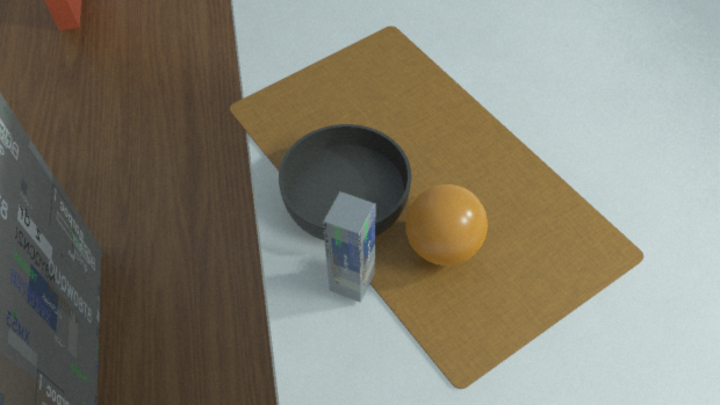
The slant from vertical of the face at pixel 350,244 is 0 deg.
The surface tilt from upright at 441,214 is 68 deg.
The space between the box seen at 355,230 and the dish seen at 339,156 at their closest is 17 mm.
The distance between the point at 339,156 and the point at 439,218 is 151 mm.
